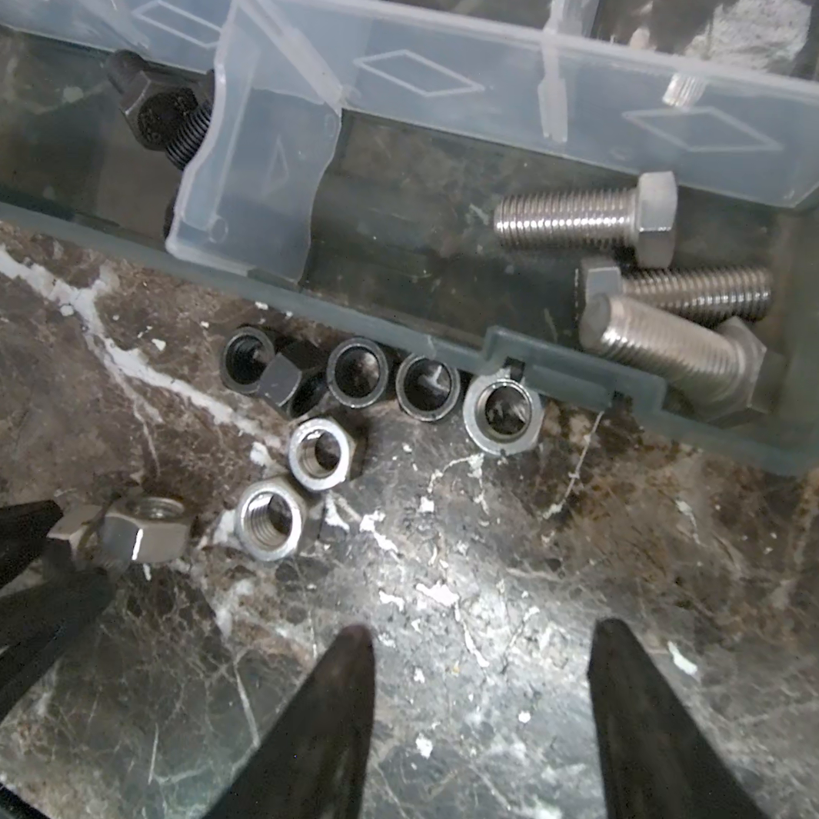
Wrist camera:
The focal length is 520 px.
**How would the gripper need to translate, in its own coordinates, for its tips to touch the black nut located at <292, 381>?
Options: left 0.055 meters / up 0.012 meters / forward 0.073 meters | right 0.055 meters / up 0.012 meters / forward 0.073 meters**
left 0.055 meters / up 0.012 meters / forward 0.073 meters

